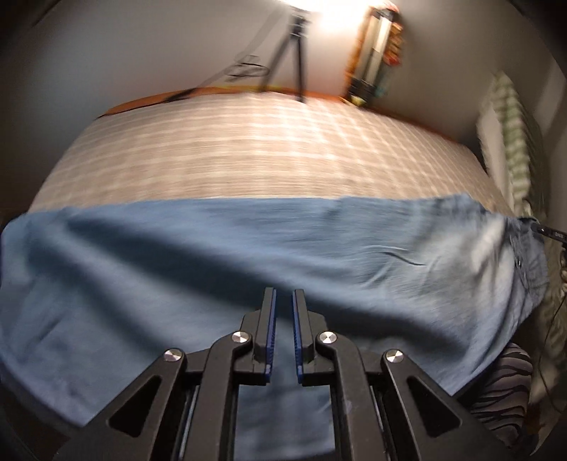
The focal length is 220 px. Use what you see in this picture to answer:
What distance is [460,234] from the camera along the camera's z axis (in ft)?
0.760

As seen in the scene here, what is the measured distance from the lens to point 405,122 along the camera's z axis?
1.548ft

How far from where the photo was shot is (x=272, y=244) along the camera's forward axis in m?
0.173

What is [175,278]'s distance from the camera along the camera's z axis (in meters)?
0.142

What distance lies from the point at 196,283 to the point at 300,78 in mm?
501

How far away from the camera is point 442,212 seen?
25.6 centimetres

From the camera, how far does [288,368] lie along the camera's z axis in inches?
4.83

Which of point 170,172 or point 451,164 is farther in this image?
point 451,164

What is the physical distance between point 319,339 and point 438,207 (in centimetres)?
29.9

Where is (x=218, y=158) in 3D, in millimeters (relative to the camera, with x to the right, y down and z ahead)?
(-83, -108, 262)

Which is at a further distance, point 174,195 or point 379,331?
point 174,195

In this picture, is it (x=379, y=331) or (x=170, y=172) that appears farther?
(x=170, y=172)

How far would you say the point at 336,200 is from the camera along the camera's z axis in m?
0.223

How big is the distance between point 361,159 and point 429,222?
14.0 centimetres

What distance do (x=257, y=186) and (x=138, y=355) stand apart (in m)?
0.206

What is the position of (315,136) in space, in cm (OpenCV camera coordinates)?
(5.5, -17.2, 32.6)

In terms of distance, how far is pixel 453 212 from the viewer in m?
0.265

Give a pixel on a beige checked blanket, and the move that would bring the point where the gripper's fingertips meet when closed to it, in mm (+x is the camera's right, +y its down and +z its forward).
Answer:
[248, 156], offset (-45, -147, 141)
